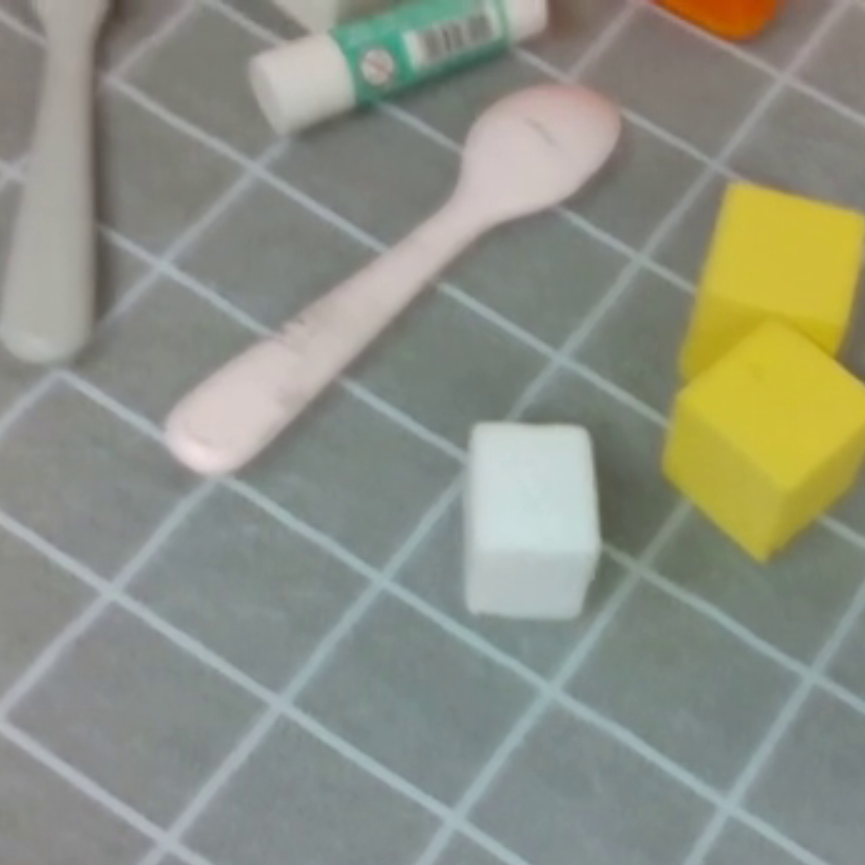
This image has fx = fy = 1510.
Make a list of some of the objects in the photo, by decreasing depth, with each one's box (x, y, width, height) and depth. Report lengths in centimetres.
- glue stick: [248, 0, 300, 135], 40.3 cm
- white block: [465, 422, 135, 198], 33.7 cm

